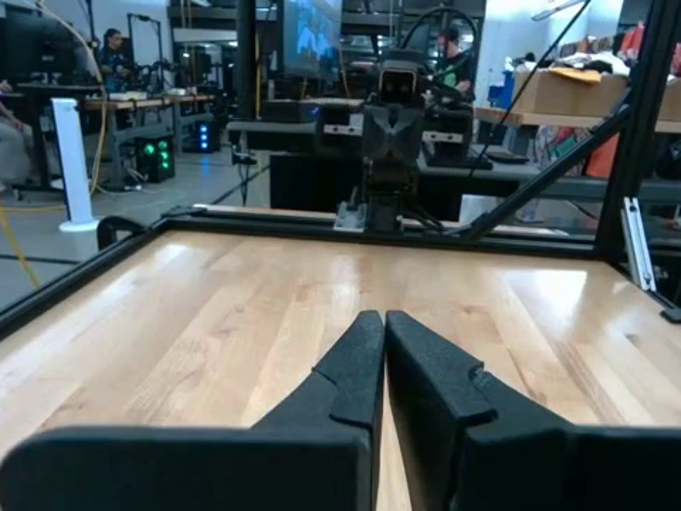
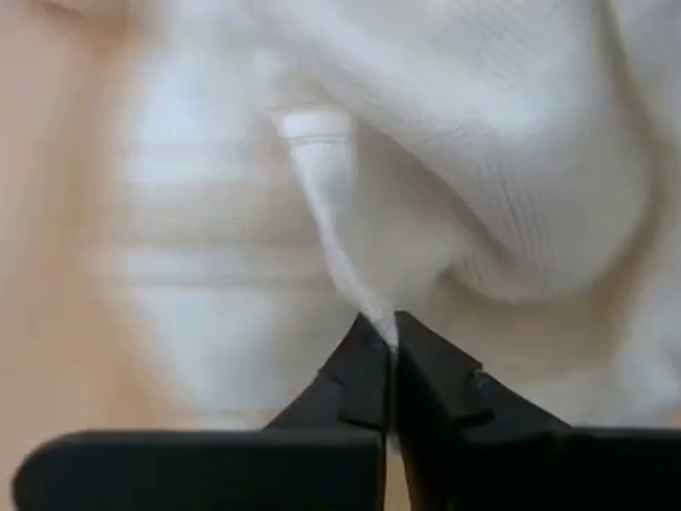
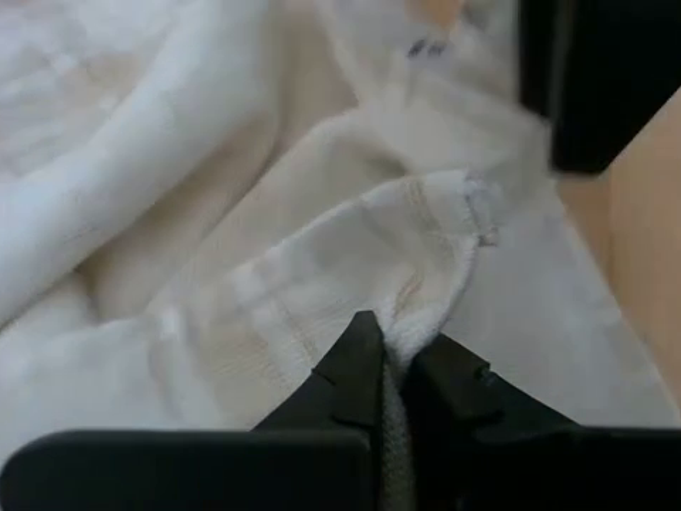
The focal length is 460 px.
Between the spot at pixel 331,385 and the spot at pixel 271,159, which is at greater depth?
spot at pixel 271,159
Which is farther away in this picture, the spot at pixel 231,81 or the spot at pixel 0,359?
spot at pixel 231,81
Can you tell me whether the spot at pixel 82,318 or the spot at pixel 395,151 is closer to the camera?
spot at pixel 82,318
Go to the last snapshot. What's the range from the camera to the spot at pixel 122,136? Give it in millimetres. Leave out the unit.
158
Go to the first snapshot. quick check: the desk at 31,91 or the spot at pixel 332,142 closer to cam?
spot at pixel 332,142
